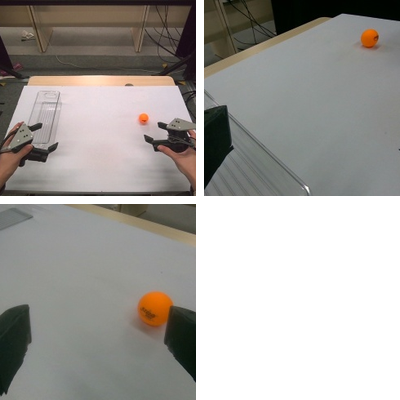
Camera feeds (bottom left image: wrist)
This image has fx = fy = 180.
<question>Give me the depth of the spot at x=154, y=243. I need it in centimeters.</question>
<answer>36.2</answer>
<question>Is the spot at x=97, y=295 more than 50 cm from where the picture was taken? True or false?</question>
<answer>false</answer>
<question>Please tell me the depth of the ball at x=154, y=308 as seen from the camera. I need it in centimeters.</question>
<answer>20.2</answer>
<question>Guess how far the spot at x=148, y=291 is from the lens. I need it in centimeters.</question>
<answer>26.9</answer>
<question>Check whether the spot at x=31, y=299 lies at a greater depth than the spot at x=64, y=357. True or false?</question>
<answer>true</answer>
<question>distance camera the spot at x=51, y=308
I need it in centimeters.</question>
<answer>23.9</answer>
